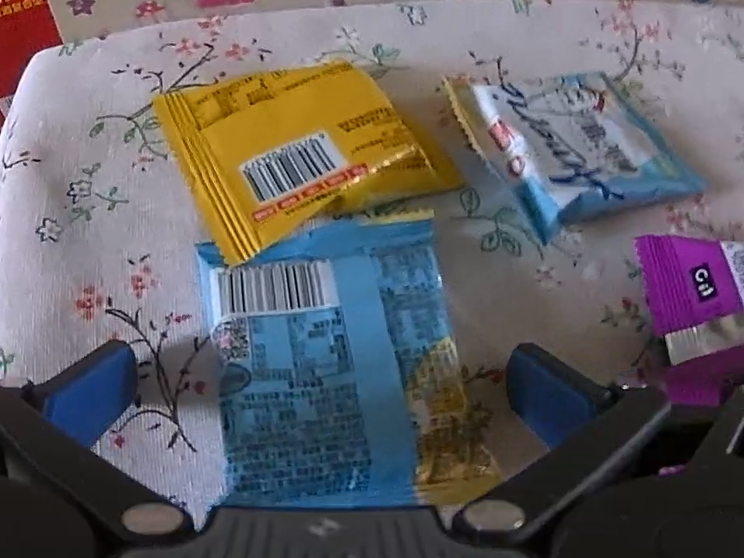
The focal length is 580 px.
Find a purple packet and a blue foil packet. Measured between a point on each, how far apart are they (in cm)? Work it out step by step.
Purple packet: at (734, 312), depth ≈ 13.1 cm
Blue foil packet: at (345, 400), depth ≈ 12.7 cm
Gap in the image plane ≈ 11.2 cm
Depth gap = 13.1 − 12.7 = 0.4 cm
Total distance = √(gap in the image plane² + depth gap²) = √(11.2² + 0.4²) = 11.2 cm
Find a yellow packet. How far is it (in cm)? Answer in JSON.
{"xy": [267, 147], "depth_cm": 17.2}
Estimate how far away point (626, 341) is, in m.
0.16
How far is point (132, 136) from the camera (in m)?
0.20
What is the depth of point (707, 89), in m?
0.22
